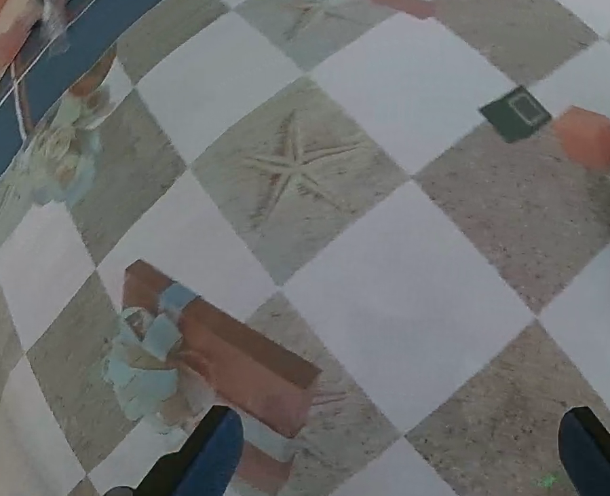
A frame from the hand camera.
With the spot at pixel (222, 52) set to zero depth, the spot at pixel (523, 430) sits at -0.066 meters.
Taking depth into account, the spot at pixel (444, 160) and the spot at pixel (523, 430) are 0.102 meters apart.
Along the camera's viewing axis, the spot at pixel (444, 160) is 0.146 meters out.
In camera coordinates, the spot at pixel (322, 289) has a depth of 0.145 meters.
